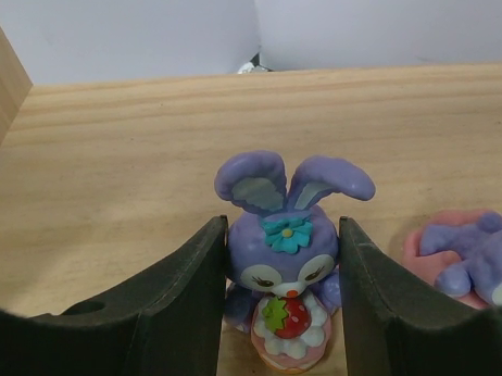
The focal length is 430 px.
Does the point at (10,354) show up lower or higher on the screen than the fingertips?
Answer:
The point at (10,354) is lower in the 2D image.
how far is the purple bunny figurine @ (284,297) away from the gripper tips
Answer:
That's about 1.0in.
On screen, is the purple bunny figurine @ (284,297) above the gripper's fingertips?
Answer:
No.
